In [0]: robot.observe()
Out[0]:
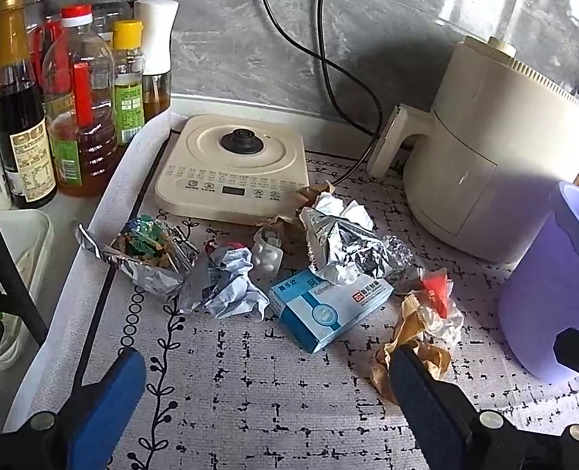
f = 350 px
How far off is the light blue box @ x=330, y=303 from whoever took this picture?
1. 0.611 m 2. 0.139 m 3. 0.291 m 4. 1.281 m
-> 3
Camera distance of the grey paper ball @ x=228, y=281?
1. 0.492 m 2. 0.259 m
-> 2
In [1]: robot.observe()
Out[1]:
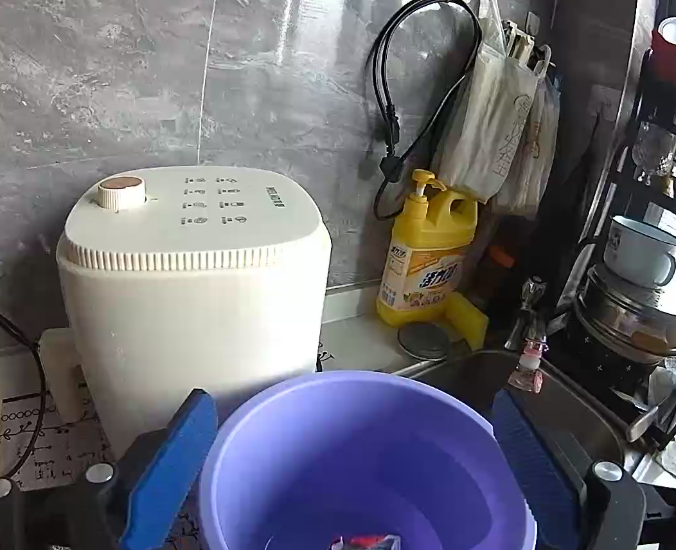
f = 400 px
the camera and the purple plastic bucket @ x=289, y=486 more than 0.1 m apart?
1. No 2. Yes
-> 2
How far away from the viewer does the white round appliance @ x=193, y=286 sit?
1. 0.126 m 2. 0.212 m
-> 2
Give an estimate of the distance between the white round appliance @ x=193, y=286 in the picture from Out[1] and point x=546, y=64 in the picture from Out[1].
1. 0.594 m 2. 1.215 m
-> 1
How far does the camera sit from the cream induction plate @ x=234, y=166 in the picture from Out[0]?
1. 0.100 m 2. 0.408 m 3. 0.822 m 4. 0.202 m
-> 2
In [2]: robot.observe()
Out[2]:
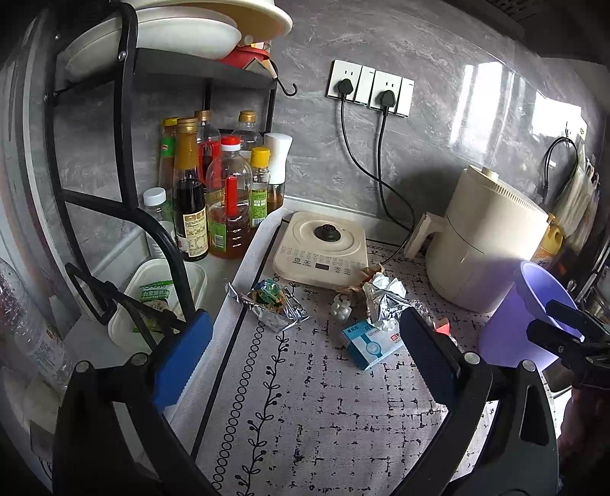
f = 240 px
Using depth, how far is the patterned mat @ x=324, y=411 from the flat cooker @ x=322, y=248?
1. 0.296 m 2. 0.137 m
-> 1
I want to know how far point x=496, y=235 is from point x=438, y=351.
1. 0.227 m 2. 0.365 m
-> 2
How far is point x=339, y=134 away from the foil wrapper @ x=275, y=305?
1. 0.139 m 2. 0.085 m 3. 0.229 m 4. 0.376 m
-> 4
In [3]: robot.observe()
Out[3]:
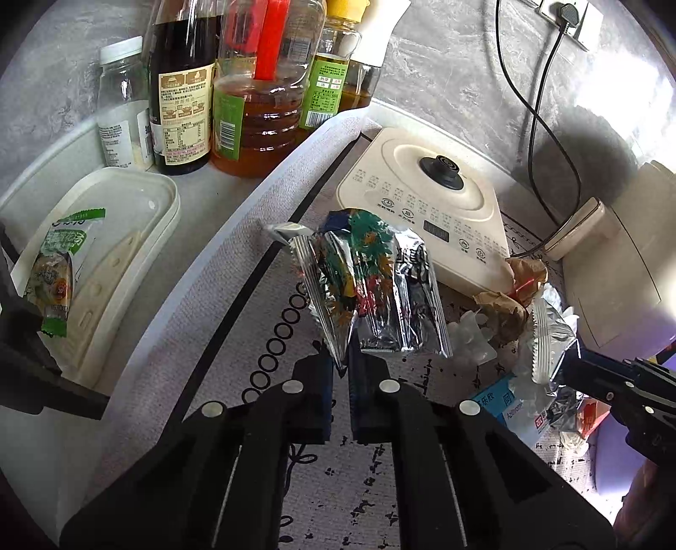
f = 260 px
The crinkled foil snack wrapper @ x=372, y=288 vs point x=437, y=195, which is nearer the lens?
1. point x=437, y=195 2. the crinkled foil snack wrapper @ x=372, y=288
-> 2
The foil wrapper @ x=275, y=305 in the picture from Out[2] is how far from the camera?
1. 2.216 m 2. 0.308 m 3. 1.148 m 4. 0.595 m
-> 2
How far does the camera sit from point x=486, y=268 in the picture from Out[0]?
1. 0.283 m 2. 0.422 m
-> 2
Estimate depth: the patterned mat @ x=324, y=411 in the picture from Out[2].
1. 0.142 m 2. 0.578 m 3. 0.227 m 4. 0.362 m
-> 3
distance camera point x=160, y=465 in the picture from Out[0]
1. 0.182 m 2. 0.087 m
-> 1
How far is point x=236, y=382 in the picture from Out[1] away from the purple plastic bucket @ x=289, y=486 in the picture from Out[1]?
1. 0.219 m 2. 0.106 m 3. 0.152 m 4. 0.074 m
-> 2
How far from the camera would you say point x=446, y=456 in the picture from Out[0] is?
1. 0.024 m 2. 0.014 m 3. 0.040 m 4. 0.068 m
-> 4
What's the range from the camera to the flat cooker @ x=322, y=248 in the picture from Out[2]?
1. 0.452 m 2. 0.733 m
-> 1
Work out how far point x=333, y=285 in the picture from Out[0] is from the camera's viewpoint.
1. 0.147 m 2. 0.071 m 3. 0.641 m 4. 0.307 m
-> 4
